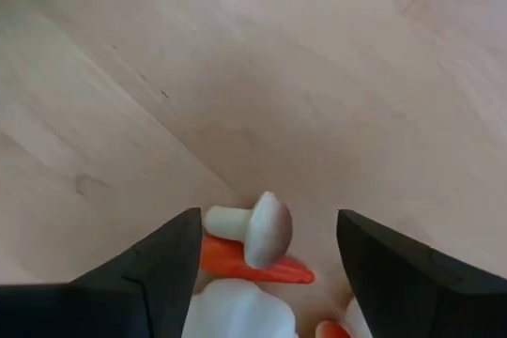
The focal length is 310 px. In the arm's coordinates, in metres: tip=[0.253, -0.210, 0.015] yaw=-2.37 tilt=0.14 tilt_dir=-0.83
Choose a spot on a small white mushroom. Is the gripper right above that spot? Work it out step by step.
Small white mushroom: at (255, 228)
Going straight down, the gripper lands at: (270, 215)
Gap right in the picture ≈ -0.006 m
Gap up in the picture ≈ -0.004 m
Picture right, in the arm's axes = (cos(yaw), sin(yaw)) = (cos(-2.37), sin(-2.37)) = (-0.717, -0.697)
Picture up, in the arm's axes = (-sin(yaw), cos(yaw)) = (0.697, -0.717)
Move = gap right × picture right + gap up × picture up = -0.006 × (-0.717, -0.697) + (-0.004) × (0.697, -0.717) = (0.002, 0.007) m
Goal = tip + move = (0.253, -0.210) + (0.002, 0.007) = (0.255, -0.203) m
Length of the move = √(0.002² + 0.007²) = 0.007 m
Lined up (within 0.02 m)? 0.007 < 0.02, so yes
